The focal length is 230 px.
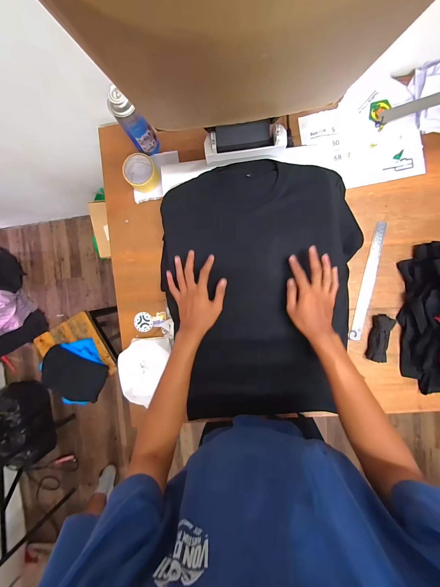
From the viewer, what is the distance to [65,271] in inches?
59.82

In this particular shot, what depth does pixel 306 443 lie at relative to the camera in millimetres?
388

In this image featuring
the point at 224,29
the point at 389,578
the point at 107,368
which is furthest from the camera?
the point at 107,368

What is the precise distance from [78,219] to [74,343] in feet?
3.187

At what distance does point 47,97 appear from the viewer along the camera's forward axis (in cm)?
125.4

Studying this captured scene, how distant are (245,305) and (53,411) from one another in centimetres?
162.8

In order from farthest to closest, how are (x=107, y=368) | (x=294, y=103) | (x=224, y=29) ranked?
1. (x=107, y=368)
2. (x=294, y=103)
3. (x=224, y=29)

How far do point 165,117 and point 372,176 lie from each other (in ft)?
1.741

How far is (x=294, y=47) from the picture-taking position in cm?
35.7

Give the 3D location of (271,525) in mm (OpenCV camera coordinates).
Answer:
(55, 253, 245)

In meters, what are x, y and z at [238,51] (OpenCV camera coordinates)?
(0.028, -0.379, 0.363)

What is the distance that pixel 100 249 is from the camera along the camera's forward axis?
3.663ft

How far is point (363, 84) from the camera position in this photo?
60.1 centimetres

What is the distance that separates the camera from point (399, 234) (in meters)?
0.622

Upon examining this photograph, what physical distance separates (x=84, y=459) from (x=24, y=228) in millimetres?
1673

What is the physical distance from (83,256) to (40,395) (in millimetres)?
932

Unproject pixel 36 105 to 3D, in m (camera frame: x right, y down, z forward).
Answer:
(-1.011, -1.030, 1.244)

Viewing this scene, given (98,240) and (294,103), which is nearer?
(294,103)

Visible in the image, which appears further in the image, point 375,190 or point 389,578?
point 375,190

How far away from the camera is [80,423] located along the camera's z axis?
1.559m

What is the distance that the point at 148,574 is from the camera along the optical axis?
21.8 cm

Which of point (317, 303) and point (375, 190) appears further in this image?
point (375, 190)

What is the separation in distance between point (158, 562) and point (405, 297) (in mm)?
740
